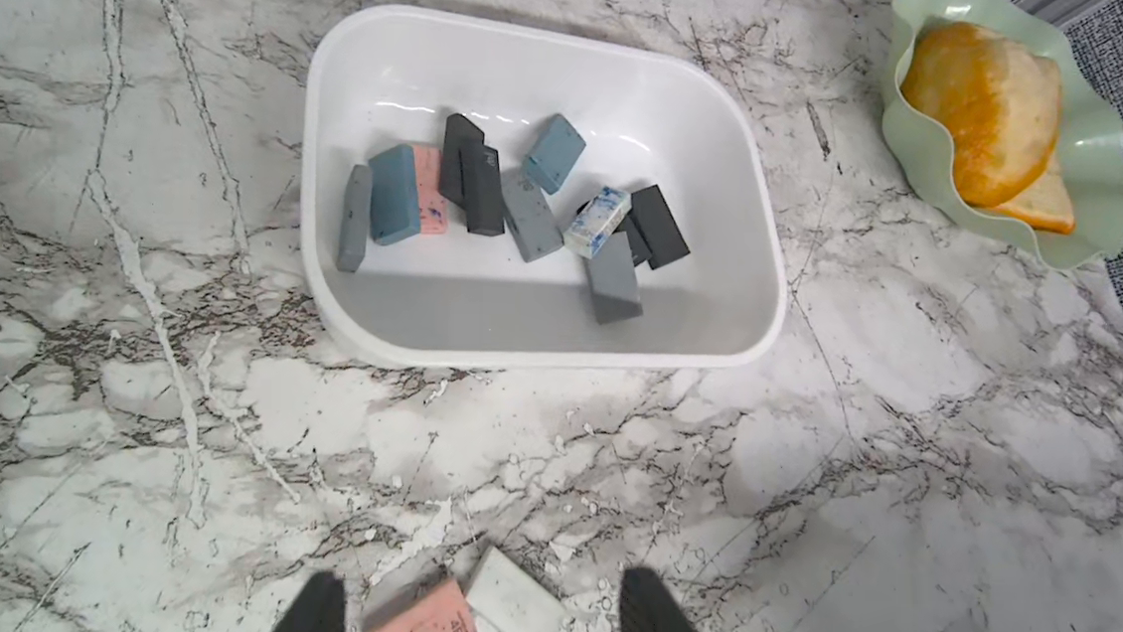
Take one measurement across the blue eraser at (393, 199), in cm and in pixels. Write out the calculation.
Actual size ≈ 4.5 cm
Opposite edges: (391, 149), (396, 242)
Size in the image = √((396 - 391)² + (242 - 149)²) = 93 px
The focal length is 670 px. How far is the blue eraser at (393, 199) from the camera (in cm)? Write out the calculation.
Depth = focal length × actual size / size in the image = 670 × 4.5 / 93 = 32.4 cm
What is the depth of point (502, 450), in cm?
32.2
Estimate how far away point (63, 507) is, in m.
0.256
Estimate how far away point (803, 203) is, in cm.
44.8
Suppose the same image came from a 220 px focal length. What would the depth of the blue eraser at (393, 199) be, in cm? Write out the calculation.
Depth = focal length × actual size / size in the image = 220 × 4.5 / 93 = 10.6 cm
